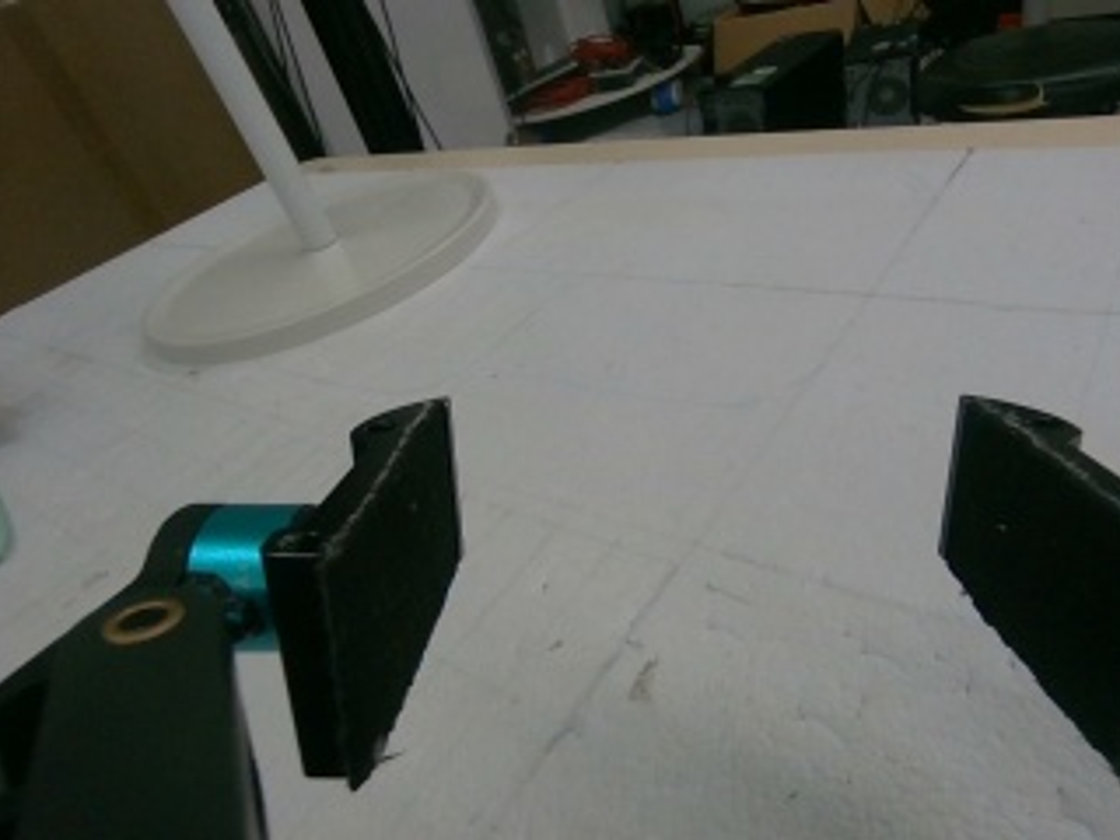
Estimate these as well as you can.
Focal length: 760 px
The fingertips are 2.7 inches off the table.
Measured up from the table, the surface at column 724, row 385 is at 0.0 inches.
